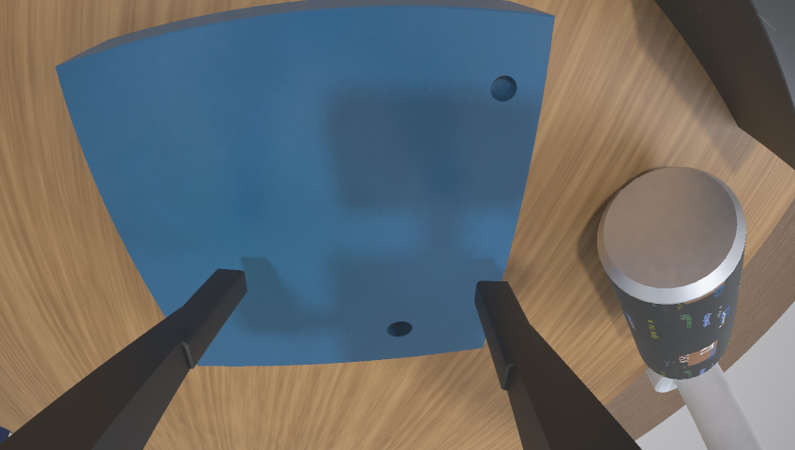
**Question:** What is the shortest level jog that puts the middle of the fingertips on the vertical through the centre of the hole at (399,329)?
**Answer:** 4.8 cm

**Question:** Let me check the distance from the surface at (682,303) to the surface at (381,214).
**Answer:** 11.1 cm

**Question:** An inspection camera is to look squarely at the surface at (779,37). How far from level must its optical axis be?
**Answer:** 90 degrees

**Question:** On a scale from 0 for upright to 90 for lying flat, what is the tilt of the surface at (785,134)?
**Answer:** 0 degrees

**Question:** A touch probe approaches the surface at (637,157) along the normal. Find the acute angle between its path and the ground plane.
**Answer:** 90 degrees

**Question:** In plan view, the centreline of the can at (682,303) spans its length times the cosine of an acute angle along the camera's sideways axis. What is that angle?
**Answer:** 51 degrees

